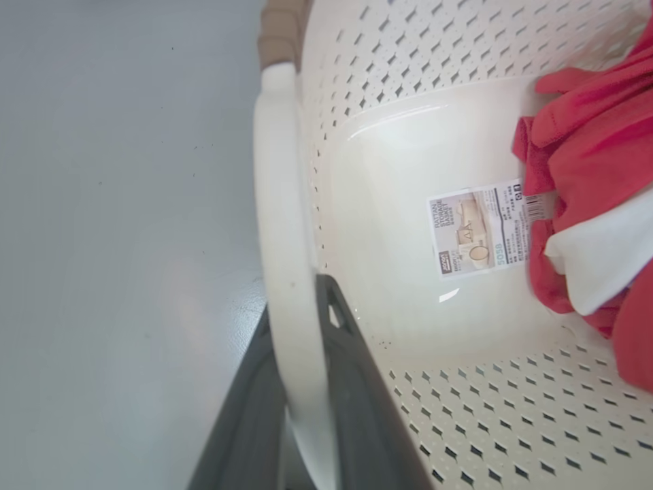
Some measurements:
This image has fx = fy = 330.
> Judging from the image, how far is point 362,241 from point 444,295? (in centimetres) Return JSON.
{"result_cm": 6.8}
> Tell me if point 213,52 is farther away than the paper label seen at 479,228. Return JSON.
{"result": false}
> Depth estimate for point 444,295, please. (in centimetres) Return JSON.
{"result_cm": 22.6}
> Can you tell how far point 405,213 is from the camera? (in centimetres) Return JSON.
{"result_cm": 21.7}
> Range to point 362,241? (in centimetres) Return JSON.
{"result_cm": 21.5}
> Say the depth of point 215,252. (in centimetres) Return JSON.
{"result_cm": 20.5}
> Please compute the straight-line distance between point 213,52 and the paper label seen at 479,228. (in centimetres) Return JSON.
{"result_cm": 20.5}
